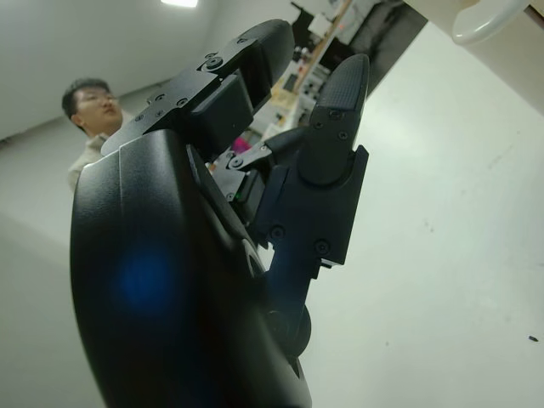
Question: I want to know how far pixel (379,366) is from the camera. [cm]
Answer: 17.8

Question: Tell me whether pixel (512,109) is closer to the camera than pixel (484,386).
Answer: no

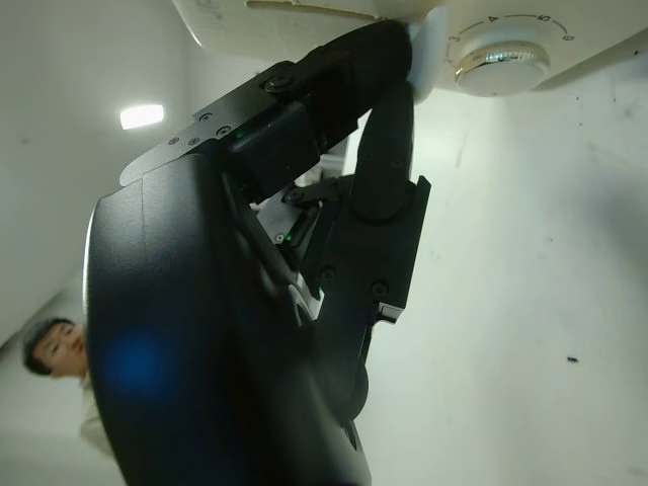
Question: I want to know how far pixel (481,413) is from the camera. [cm]
Answer: 9.5

